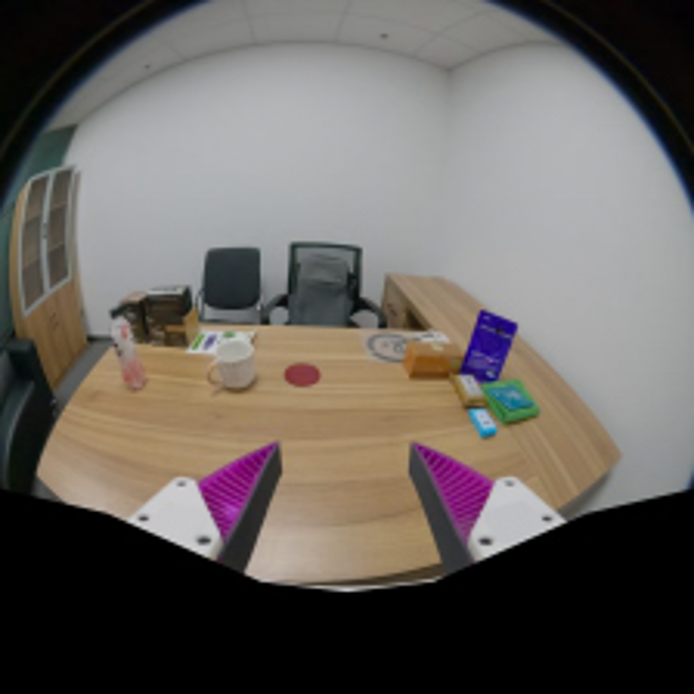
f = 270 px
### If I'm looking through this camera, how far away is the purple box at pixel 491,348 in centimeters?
~68.0cm.

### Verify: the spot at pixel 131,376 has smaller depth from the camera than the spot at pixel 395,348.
Yes.

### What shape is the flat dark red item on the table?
Round, like a disc.

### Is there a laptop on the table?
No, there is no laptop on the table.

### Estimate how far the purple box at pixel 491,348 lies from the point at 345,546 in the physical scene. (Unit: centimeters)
~61.5cm.

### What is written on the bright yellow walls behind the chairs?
The walls are white, not yellow, and look blank.

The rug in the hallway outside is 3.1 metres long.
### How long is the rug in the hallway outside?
The rug in the hallway outside is 3.1 metres long.

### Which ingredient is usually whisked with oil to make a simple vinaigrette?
Vinegar.

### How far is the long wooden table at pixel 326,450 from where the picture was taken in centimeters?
~47.3cm.

